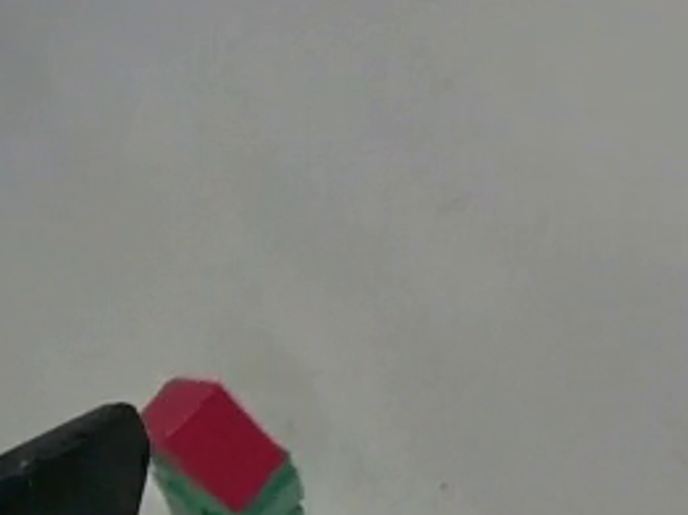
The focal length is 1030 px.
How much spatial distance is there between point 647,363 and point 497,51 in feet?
0.708

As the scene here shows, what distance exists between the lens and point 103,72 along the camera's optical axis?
60.4 cm

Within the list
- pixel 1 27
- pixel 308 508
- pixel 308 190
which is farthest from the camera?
pixel 1 27

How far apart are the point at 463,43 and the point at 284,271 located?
18.7 centimetres

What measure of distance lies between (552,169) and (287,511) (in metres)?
0.244

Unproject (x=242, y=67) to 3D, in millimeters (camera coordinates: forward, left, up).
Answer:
(602, 56, 108)

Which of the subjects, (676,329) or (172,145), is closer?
(676,329)

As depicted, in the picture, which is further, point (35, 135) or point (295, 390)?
point (35, 135)

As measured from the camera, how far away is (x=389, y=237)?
534mm

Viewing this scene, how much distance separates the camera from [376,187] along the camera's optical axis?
21.73 inches

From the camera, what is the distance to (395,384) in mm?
488

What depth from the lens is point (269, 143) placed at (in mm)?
572

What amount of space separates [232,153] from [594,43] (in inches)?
8.82

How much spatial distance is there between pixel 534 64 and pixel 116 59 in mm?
239

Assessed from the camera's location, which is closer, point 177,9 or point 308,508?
point 308,508

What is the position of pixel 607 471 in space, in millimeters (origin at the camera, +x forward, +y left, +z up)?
(459, -121, -98)

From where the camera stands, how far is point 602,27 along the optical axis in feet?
2.016

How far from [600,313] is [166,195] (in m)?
0.232

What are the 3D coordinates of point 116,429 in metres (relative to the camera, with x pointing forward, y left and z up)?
(0.145, 0.031, -0.024)

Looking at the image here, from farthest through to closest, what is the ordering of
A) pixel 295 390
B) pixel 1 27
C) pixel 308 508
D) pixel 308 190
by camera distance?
1. pixel 1 27
2. pixel 308 190
3. pixel 295 390
4. pixel 308 508

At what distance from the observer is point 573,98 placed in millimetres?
584

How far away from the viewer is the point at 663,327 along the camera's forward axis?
1.640 ft

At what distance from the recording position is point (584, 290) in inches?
20.21
